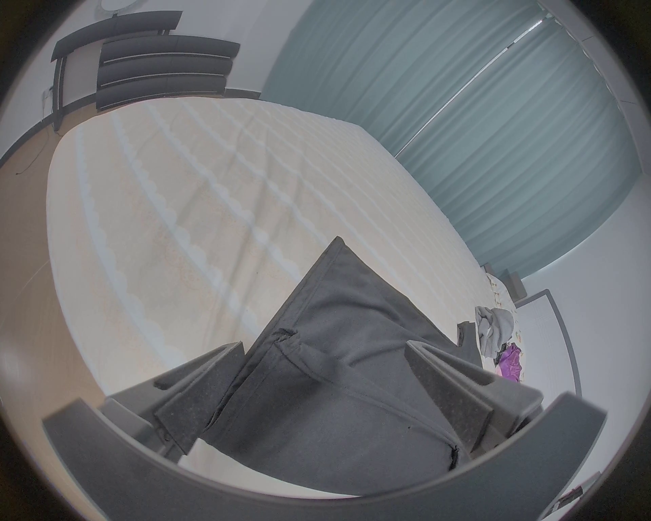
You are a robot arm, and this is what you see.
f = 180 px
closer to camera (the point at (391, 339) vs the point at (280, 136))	the point at (391, 339)
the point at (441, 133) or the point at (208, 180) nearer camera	the point at (208, 180)
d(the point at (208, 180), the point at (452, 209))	161.6 centimeters
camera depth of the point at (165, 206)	15.1 centimeters
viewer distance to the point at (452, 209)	121.9 centimeters
